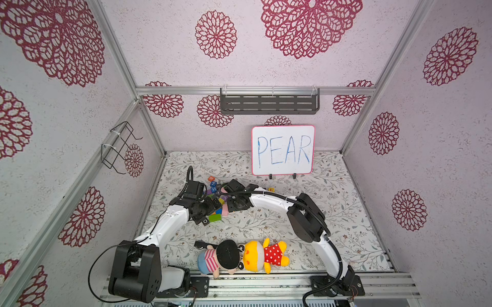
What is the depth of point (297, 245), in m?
0.863
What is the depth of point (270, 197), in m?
0.649
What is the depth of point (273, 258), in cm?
77.0
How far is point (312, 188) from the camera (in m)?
1.061
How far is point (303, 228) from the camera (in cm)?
55.4
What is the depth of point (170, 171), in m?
1.143
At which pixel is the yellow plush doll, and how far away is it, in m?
(256, 256), 0.762 m
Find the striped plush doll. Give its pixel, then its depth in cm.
(225, 256), 74.3 cm
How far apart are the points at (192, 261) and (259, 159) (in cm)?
60.1
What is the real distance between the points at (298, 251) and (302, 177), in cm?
43.2
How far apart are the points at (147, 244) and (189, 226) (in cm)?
49.3
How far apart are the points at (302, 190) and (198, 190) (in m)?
0.598
